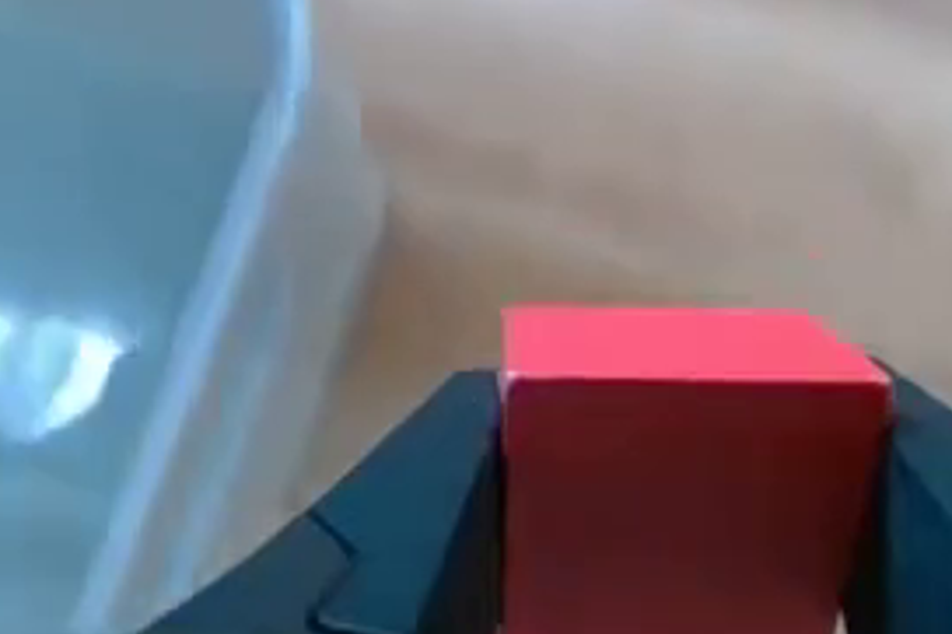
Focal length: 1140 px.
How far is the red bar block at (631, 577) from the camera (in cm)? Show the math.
Actual size ≈ 2.7 cm
Edges: (506, 575), (842, 583)
Apparent size = √((842 − 506)² + (583 − 575)²) = 336 px
Depth = focal length × actual size / apparent size = 1140 × 2.7 / 336 = 9.2 cm
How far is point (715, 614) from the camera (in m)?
0.092
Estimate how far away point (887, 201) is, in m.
0.206
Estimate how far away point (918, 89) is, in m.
0.209
